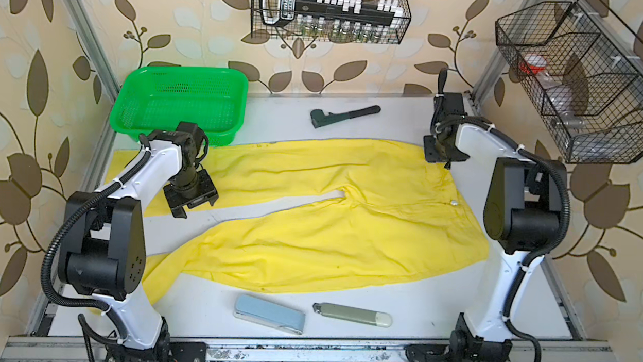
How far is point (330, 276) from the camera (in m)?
0.87
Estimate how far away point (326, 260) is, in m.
0.87
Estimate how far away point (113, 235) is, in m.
0.48
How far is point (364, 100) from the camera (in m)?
1.23
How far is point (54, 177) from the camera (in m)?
0.95
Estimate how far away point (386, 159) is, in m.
1.07
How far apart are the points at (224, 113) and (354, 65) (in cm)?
43.3
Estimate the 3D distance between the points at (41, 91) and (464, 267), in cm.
107.6
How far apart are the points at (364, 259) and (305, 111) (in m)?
0.51
